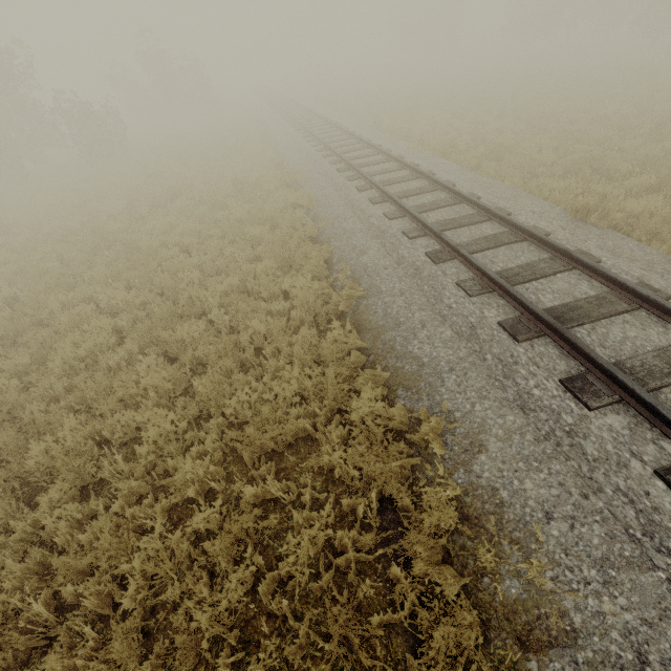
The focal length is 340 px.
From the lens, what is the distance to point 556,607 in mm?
2754

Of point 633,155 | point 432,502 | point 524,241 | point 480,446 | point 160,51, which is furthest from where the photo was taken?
point 160,51

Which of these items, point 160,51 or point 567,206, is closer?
point 567,206

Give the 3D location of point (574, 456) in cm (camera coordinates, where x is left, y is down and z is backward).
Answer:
(-251, 127, -353)

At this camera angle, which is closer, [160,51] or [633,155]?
[633,155]

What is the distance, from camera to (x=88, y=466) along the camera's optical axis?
173 inches

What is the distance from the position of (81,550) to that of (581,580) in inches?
204

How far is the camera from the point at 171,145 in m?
21.7

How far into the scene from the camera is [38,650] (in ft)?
10.9

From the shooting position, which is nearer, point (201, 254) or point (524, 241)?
point (524, 241)

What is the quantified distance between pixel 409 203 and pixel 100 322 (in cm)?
780

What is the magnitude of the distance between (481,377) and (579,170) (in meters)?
9.25

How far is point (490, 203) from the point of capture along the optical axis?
27.4 feet

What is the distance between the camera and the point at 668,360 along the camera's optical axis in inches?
161

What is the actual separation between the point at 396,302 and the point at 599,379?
10.2 feet

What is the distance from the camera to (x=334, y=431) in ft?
14.8

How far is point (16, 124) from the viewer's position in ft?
64.1

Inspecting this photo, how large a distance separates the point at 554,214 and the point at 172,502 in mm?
9372

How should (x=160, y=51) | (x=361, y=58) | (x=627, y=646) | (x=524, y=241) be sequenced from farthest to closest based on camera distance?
1. (x=361, y=58)
2. (x=160, y=51)
3. (x=524, y=241)
4. (x=627, y=646)

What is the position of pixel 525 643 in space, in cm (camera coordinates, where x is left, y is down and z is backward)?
(-156, 252, -275)

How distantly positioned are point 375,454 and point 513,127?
52.1ft

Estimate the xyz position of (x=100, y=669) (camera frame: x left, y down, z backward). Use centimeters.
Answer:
(209, 296, -297)
